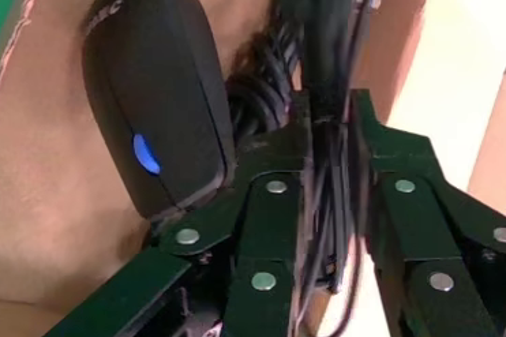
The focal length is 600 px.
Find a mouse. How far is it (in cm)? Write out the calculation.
Location: (158, 88)
Endpoints: (93, 112), (220, 63)
Size in the image = sqrt((220 - 93)**2 + (112 - 63)**2) = 136 px
Actual size ~ 5.8 cm
Distance from the camera = focal length * actual size / size in the image = 600 * 5.8 / 136 = 25.6 cm
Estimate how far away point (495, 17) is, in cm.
43.5
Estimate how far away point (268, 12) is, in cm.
32.6
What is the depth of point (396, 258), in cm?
9.7
